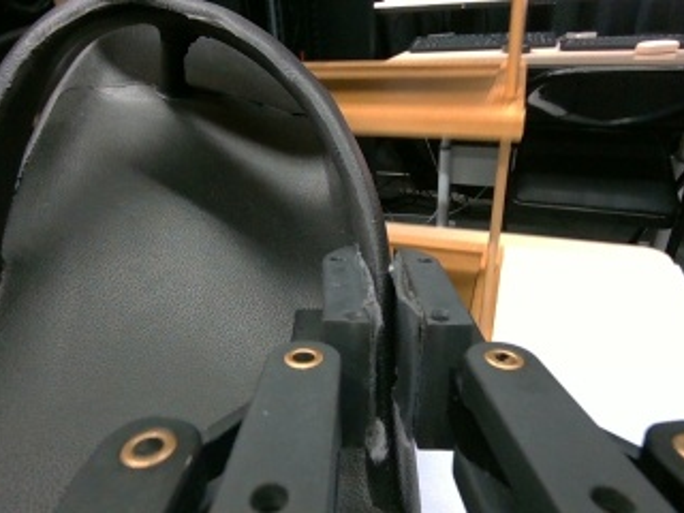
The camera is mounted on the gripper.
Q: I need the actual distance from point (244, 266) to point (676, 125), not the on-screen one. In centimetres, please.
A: 122.5 centimetres
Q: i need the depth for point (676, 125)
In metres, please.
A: 1.045 metres
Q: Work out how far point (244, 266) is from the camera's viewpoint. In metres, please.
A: 0.153 metres
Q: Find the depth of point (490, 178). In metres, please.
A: 1.701 metres
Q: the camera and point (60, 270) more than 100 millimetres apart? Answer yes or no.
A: Yes
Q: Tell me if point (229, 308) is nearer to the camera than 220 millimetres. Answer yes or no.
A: Yes
